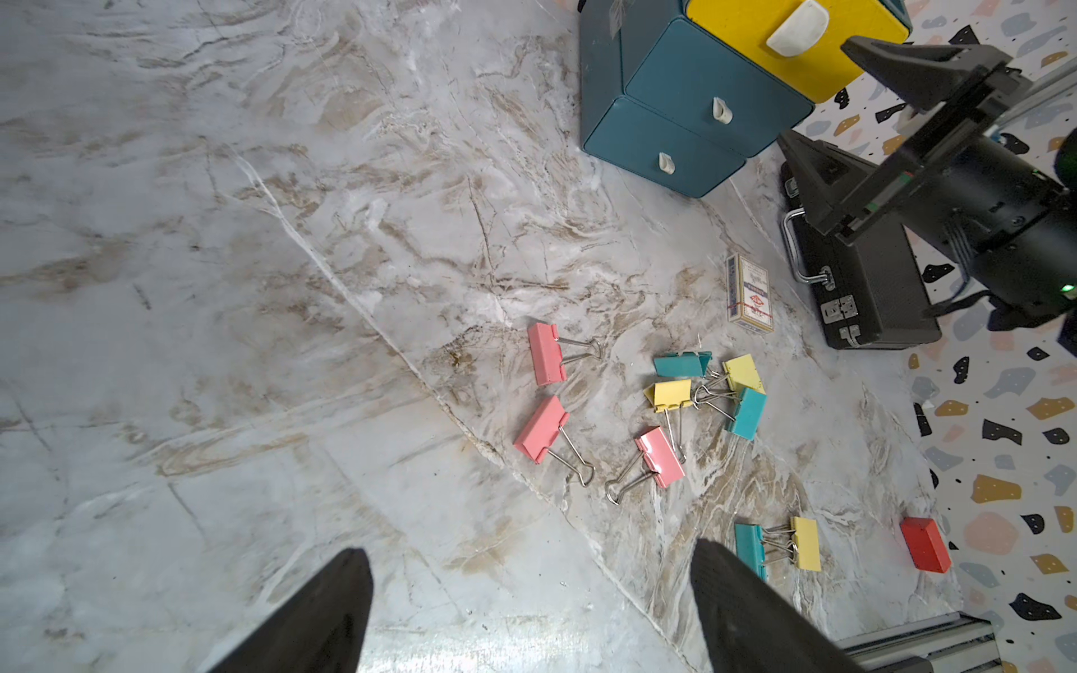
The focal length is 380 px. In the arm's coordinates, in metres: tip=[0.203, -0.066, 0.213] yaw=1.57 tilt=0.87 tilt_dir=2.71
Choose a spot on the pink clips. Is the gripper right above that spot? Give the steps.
Pink clips: at (546, 360)
Going straight down, the gripper lands at: (405, 508)
Gap right in the image ≈ 0.106 m
Gap up in the image ≈ 0.110 m
Image right, in the arm's axes = (cos(yaw), sin(yaw)) = (cos(1.57), sin(1.57)) = (0.001, 1.000)
Image up, in the arm's axes = (-sin(yaw), cos(yaw)) = (-1.000, 0.001)
Move = gap right × image right + gap up × image up = 0.106 × (0.001, 1.000) + 0.110 × (-1.000, 0.001) = (-0.110, 0.106) m
Target = tip + move = (0.203, -0.066) + (-0.110, 0.106) = (0.093, 0.040) m
Distance to move = √((-0.110)² + 0.106²) = 0.153 m
Lined up (within 0.02 m)? 0.153 ≥ 0.02, so no
